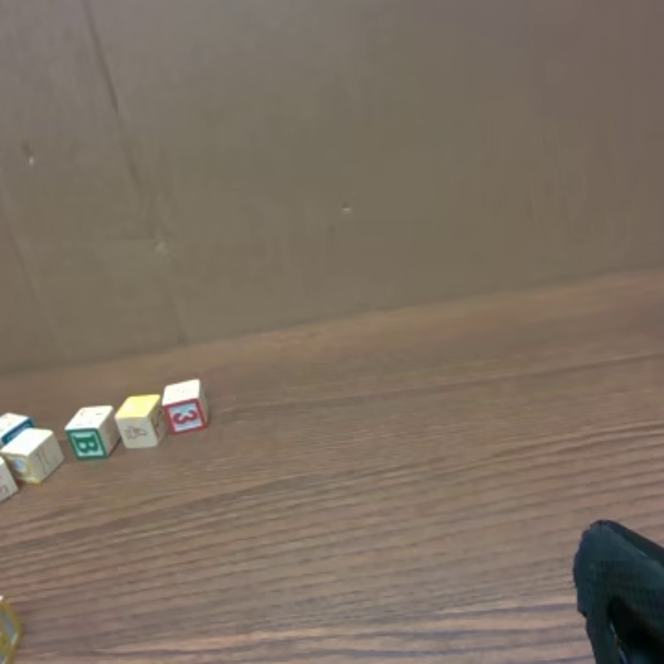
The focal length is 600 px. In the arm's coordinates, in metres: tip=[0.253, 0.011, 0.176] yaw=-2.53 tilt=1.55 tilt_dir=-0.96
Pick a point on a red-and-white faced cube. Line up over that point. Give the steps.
Red-and-white faced cube: pixel (187, 408)
Where the gripper would land: below the image
Gap right in the image: about -0.119 m
Gap up in the image: about 0.335 m
Image right, in the arm's axes = (cos(yaw), sin(yaw)) = (cos(-2.53), sin(-2.53)) = (-0.819, -0.574)
Image up, in the arm's axes = (-sin(yaw), cos(yaw)) = (0.574, -0.819)
Move = gap right * image right + gap up * image up = -0.119 * (-0.819, -0.574) + 0.335 * (0.574, -0.819) = (0.290, -0.206) m
Target = tip + move = (0.253, 0.011) + (0.290, -0.206) = (0.543, -0.195) m
Distance to move = sqrt(0.290^2 + (-0.206)^2) = 0.356 m
Lined up before the move (within 0.02 m)? 0.356 >= 0.02, so no
